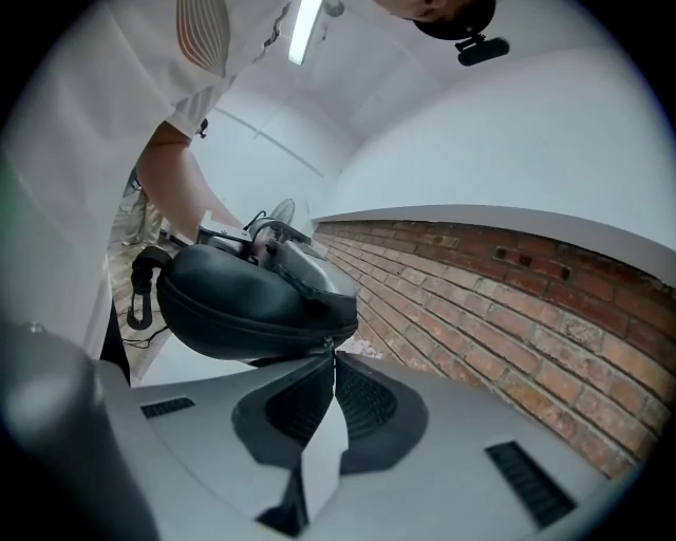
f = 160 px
estimated 3D distance, the spot at 322,143 to the spot at 363,132 (metres) ... 0.72
direct distance the spot at 330,169–the case at 248,301 (metres) ... 2.83
further back: the spot at 269,174 or the spot at 225,292 ... spot at 269,174
farther from camera (the spot at 440,397 vs the spot at 470,318) ... spot at 470,318
